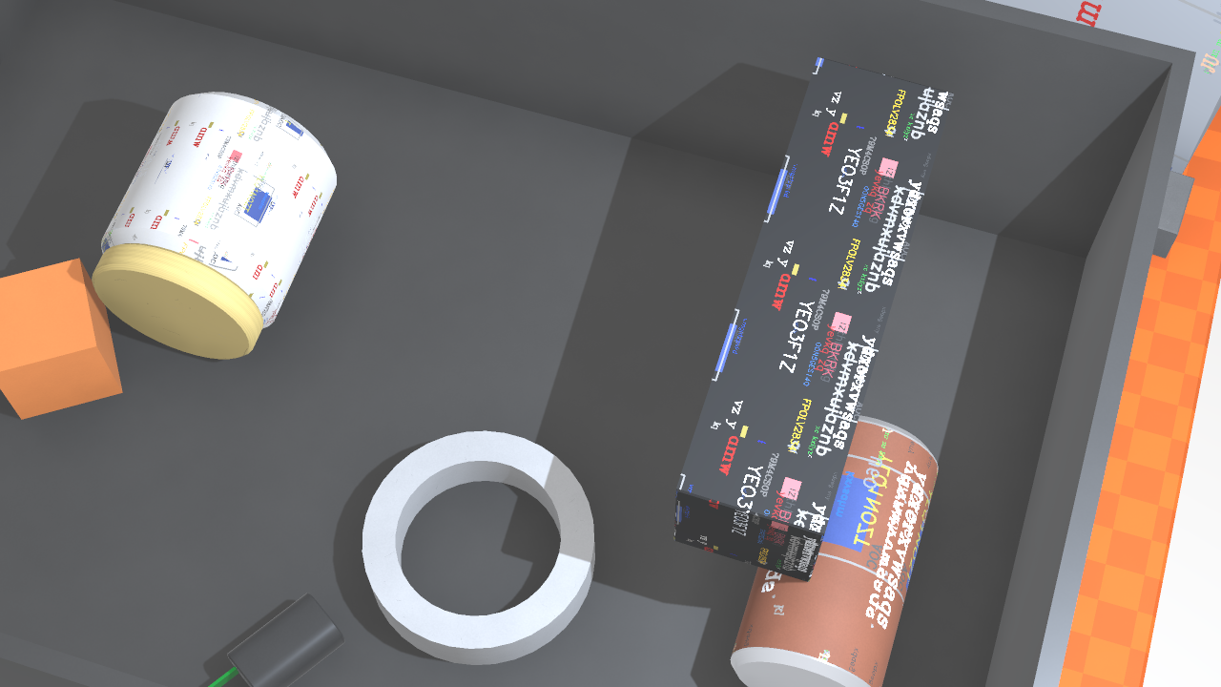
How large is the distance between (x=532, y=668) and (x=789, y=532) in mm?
167

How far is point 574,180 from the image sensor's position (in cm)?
95.8

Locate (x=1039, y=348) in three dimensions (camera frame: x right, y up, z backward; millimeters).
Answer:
(212, -3, -911)

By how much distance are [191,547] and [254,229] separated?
15.3 cm

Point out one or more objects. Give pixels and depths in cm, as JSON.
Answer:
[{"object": "box", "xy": [810, 320], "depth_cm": 75.5}, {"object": "jar", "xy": [215, 224], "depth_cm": 84.8}]

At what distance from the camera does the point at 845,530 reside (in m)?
0.797

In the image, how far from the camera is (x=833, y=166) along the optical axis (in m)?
0.782

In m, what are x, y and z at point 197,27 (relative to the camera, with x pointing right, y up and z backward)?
(-0.226, 0.173, -1.006)

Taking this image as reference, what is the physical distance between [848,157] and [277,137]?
276 millimetres

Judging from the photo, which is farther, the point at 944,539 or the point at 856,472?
the point at 944,539

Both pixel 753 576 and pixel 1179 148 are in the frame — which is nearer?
pixel 753 576

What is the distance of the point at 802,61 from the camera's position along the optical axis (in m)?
0.867

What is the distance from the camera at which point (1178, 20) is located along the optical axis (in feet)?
2.837

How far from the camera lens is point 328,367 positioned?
909 millimetres

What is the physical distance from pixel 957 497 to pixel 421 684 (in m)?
0.267

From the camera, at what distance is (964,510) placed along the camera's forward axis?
87.2cm

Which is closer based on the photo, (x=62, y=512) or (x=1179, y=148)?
(x=62, y=512)

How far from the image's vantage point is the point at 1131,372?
908 millimetres
